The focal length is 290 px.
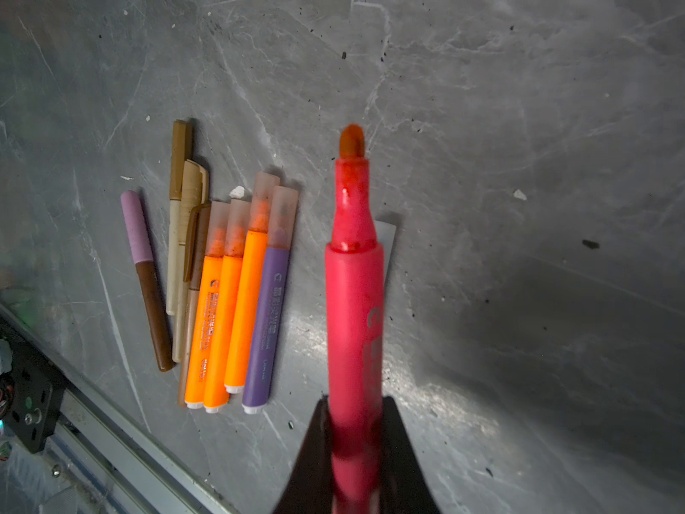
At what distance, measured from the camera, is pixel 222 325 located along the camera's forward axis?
0.629 feet

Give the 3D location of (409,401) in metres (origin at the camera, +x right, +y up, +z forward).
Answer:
(0.036, -0.073, 0.156)

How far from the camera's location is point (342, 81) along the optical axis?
17.5cm

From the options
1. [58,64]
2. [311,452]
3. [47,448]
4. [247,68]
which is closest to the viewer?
[311,452]

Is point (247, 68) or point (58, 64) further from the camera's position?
point (58, 64)

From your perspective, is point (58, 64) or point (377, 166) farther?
point (58, 64)

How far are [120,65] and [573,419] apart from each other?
407mm

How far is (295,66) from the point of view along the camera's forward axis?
7.45 inches

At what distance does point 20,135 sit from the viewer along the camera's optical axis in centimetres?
33.4

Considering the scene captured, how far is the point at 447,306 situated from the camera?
0.488ft

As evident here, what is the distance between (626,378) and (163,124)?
33.1 centimetres

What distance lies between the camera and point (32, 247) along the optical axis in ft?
1.035

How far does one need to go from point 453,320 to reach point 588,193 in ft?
0.267

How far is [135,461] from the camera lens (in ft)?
0.786

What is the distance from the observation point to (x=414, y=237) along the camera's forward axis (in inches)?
6.15

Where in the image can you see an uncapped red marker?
[354, 312]

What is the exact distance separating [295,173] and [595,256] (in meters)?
0.164

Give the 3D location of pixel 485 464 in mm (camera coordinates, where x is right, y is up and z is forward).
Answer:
(70, -95, 141)
